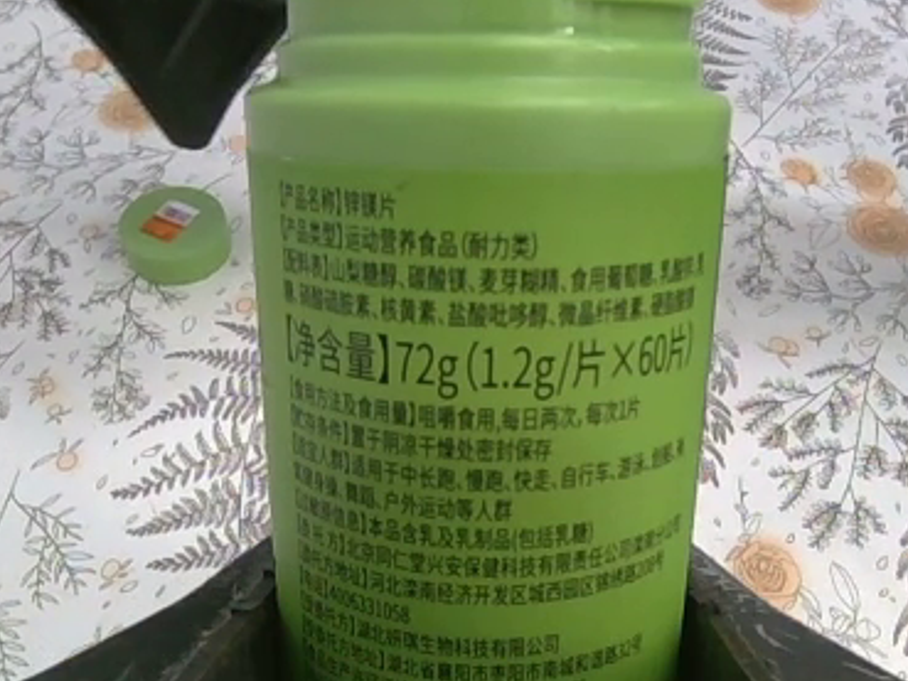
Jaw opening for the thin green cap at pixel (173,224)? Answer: ~1.9 inches
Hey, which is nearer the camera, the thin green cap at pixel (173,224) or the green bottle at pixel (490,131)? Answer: the green bottle
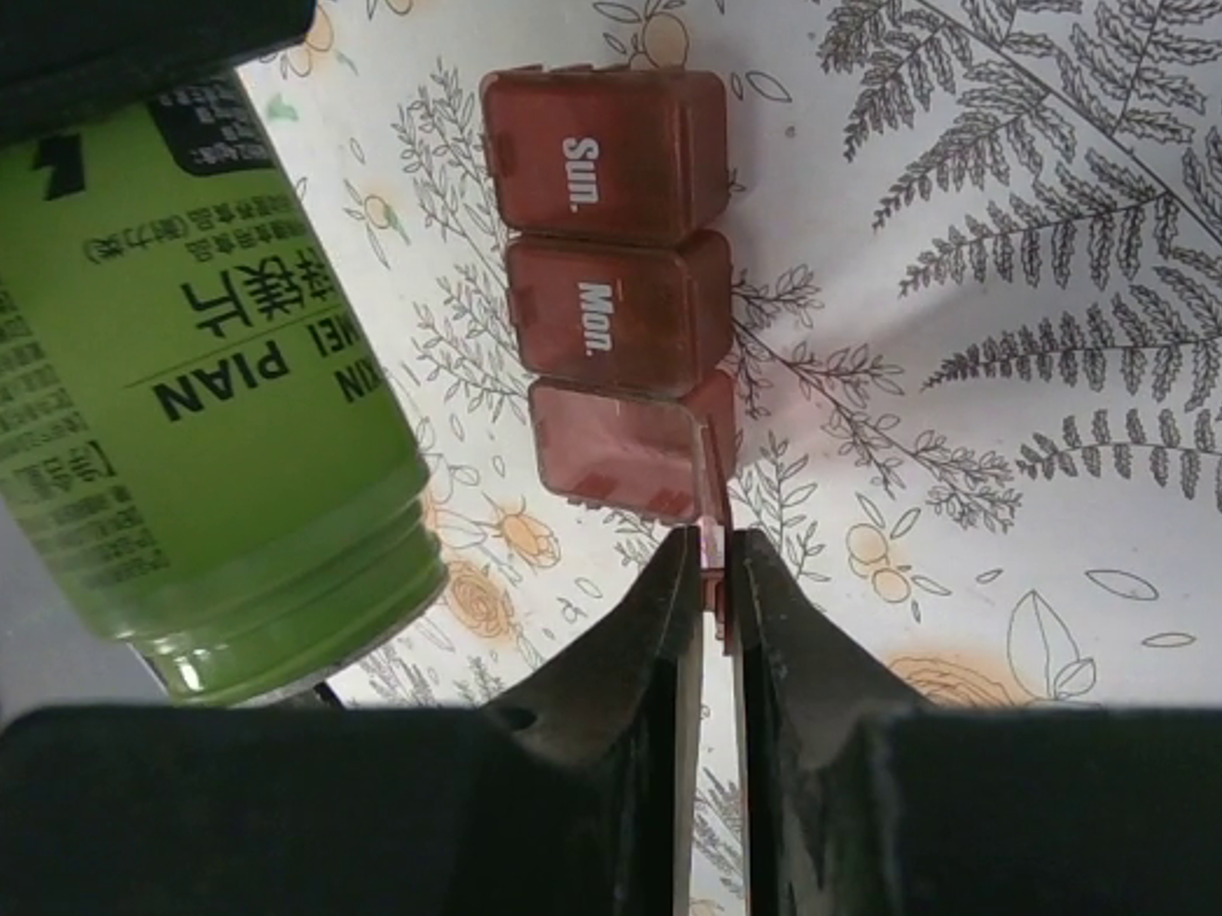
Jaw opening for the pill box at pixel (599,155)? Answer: ~1.1 inches
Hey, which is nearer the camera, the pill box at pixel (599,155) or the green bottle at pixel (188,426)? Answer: the green bottle
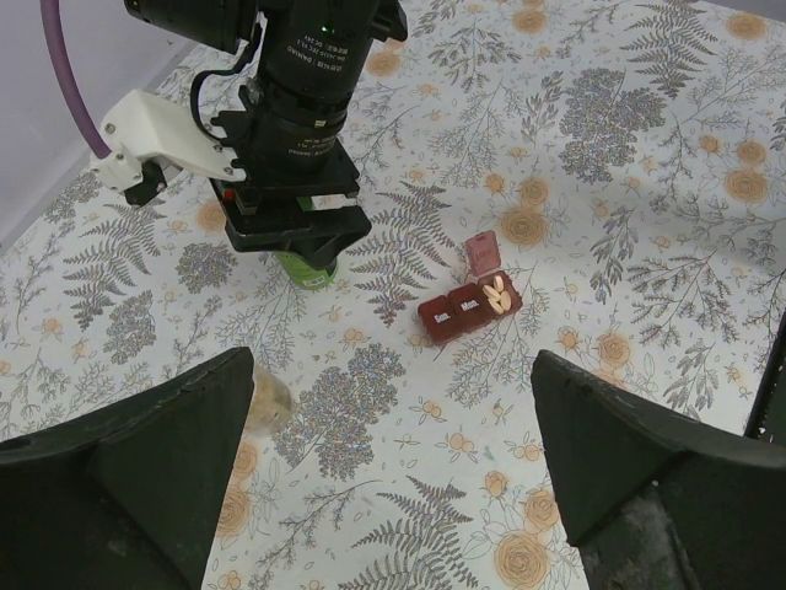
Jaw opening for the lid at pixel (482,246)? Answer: ~1.1 inches
